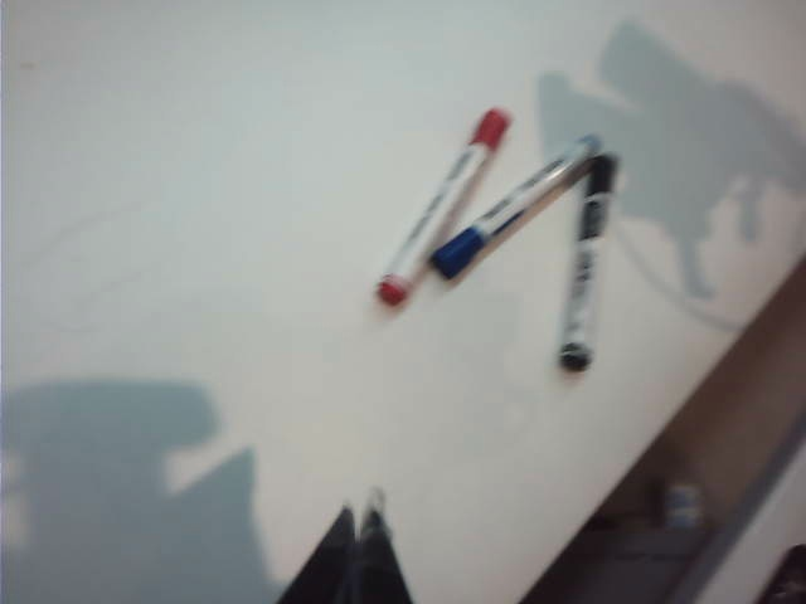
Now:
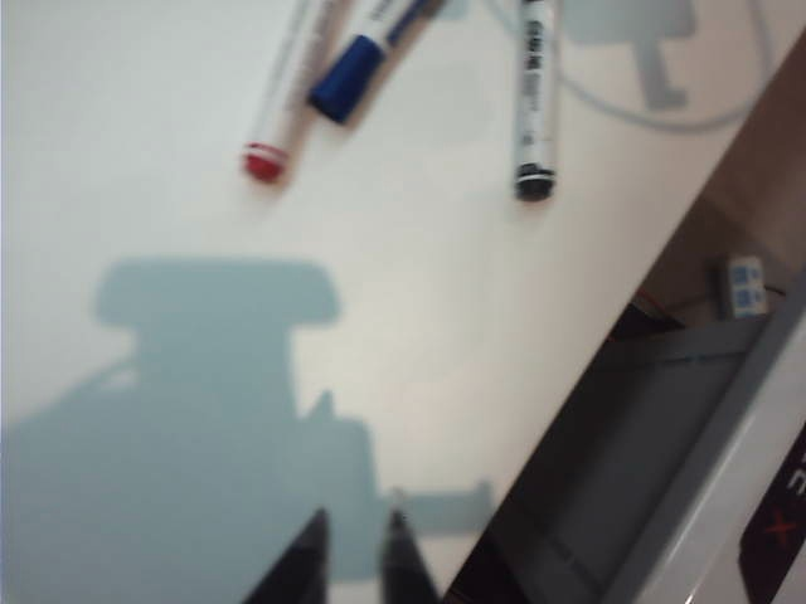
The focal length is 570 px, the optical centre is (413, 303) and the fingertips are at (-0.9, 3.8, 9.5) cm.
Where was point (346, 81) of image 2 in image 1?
[460, 253]
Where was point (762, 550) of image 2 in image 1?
out of view
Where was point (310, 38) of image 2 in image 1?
[442, 218]
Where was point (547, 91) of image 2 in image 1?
[591, 297]
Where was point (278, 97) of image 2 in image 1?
[412, 250]
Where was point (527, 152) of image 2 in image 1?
[572, 334]
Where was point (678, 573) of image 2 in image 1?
out of view
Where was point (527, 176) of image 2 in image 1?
[569, 352]
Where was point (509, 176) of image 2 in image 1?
[554, 349]
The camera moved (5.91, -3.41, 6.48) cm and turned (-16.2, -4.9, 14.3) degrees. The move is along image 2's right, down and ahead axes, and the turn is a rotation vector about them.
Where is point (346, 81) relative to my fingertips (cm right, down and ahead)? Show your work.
In image 1: (460, 253)
Lens distortion: small
Without the rotation = (460, 253) rotated by (16.2, 4.9, -14.3) degrees = (478, 64)
Disparity in x = 478 - 346 = 132 px
Pixels from centre = 478 - 413 = 65 px
Depth = (focal length × move right - pixels from centre × move ahead) / disparity = (570 × 5.91 - 65 × 6.48) / 132 = (3368.7 - 421.2) / 132 = 2947.5 / 132 = 22.3 cm
Right of the camera = (x - centre x) × depth / focal length = (346 - 413) × 22.3 / 570 = -2.6 cm
Down from the camera = (y - centre y) × depth / focal length = (81 - 303) × 22.3 / 570 = -8.7 cm
Offset = (right, down, depth) - fingertips = (-2.6, -8.7, 22.3) - (-0.9, 3.8, 9.5) = (-1.7, -12.5, 12.8) cm
If I closed now, would that point be between the fingertips? no
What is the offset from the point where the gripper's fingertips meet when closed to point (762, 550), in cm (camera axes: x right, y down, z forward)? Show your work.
In image 1: out of view, so can't triangulate
Depth ≈ 24.9 cm
Right of the camera = (x - centre x) × depth / focal length = (762 - 413) × 24.9 / 570 = 15.2 cm
Down from the camera = (y - centre y) × depth / focal length = (550 - 303) × 24.9 / 570 = 10.8 cm
Offset = (right, down, depth) - fingertips = (15.2, 10.8, 24.9) - (-0.9, 3.8, 9.5) = (16.1, 7.0, 15.4) cm
If I closed now, would that point be between the fingertips? no
